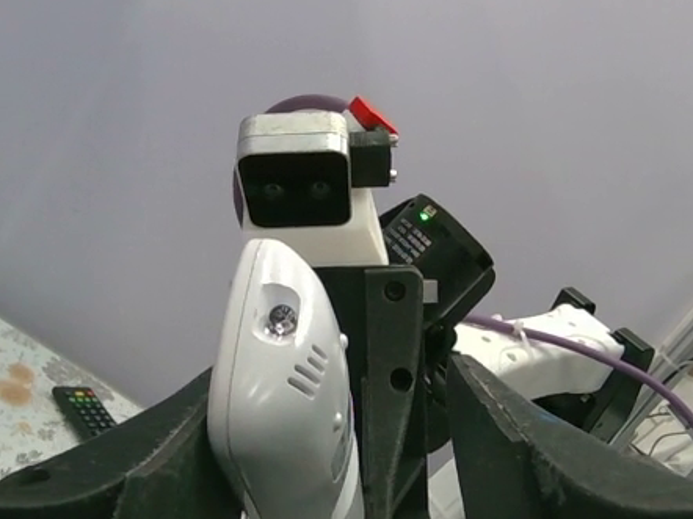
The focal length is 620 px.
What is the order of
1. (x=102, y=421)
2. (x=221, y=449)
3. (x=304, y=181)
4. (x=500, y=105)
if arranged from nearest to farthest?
(x=221, y=449), (x=304, y=181), (x=102, y=421), (x=500, y=105)

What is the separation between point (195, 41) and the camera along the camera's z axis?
0.740m

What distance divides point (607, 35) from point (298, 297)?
0.749 m

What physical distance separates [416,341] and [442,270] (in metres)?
0.099

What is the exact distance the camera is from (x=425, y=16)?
0.730 m

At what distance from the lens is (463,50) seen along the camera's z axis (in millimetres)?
738

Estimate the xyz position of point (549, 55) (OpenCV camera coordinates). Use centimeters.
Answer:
(24.2, -24.3, 73.8)

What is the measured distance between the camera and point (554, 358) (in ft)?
1.472

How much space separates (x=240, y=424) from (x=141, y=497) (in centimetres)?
3.2

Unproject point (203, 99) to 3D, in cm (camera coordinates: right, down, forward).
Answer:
(-17.3, -19.2, 75.3)

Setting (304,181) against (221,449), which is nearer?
(221,449)

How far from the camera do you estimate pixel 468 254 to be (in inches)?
12.31

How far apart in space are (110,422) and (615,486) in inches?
27.86

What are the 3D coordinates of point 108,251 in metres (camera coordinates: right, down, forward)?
(-0.303, -0.010, 0.791)

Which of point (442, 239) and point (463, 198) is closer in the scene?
point (442, 239)

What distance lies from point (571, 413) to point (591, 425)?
1.9 cm

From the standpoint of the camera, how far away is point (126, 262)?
0.794 m

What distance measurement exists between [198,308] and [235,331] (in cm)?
72.1

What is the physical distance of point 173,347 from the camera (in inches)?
32.09

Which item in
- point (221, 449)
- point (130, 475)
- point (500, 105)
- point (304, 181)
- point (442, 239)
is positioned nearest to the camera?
point (130, 475)

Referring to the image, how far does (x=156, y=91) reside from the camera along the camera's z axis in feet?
2.468

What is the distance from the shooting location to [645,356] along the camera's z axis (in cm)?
48.6

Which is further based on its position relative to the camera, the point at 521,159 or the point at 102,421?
the point at 521,159
